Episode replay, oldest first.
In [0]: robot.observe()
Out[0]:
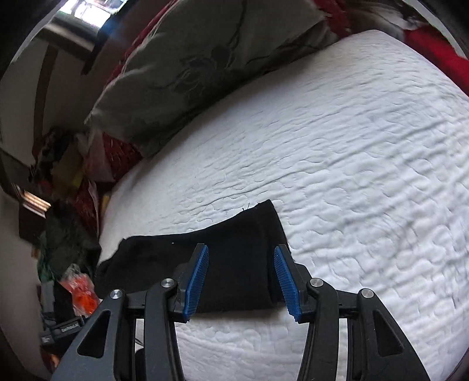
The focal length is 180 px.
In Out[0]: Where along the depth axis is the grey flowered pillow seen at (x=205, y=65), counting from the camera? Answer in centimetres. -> The depth is 27.8 cm.
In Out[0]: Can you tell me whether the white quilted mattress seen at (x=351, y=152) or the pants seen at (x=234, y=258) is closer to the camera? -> The white quilted mattress is closest.
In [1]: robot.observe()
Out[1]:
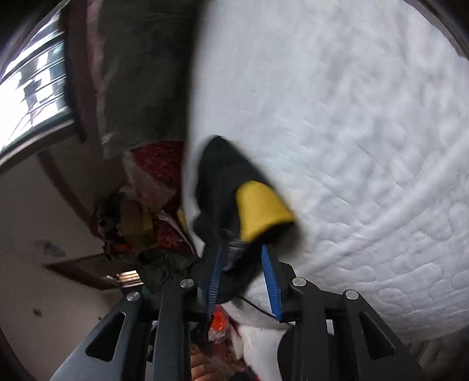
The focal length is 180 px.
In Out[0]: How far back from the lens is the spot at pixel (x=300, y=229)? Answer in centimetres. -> About 15.6 cm from the camera.
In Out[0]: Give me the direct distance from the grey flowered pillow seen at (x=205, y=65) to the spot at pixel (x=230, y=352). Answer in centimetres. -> About 45.8 cm apart.
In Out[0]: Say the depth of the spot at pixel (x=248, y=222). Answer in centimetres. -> That's 18.6 cm.
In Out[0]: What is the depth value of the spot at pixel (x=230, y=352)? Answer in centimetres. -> The camera is 14.9 cm from the spot at pixel (x=230, y=352).
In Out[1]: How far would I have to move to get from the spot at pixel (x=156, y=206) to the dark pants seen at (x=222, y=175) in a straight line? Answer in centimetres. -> Somewhere around 80.5 cm.
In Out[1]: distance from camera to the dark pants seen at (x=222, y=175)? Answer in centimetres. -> Close to 17.0 cm.
